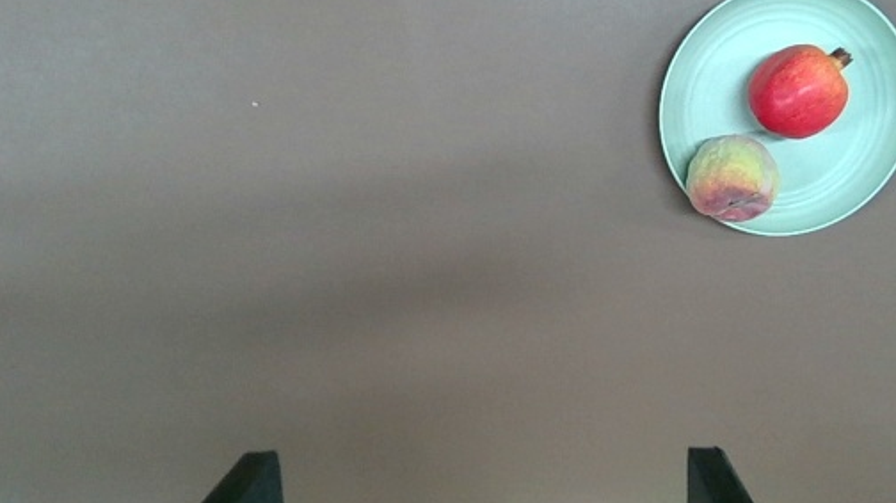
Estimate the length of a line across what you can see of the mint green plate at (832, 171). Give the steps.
True span ≈ 22.1 cm
Opposite edges: (695, 26), (882, 184)
Span in the image = √((882 − 695)² + (184 − 26)²) = 245 px
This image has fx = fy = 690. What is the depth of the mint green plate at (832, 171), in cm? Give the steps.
Depth = focal length × true span / span in the image = 690 × 22.1 / 245 = 62.2 cm
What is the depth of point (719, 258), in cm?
65.8
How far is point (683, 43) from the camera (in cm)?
59.7
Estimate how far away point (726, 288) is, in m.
0.665
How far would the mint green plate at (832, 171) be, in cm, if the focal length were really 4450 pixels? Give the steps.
Depth = focal length × true span / span in the image = 4450 × 22.1 / 245 = 401.4 cm
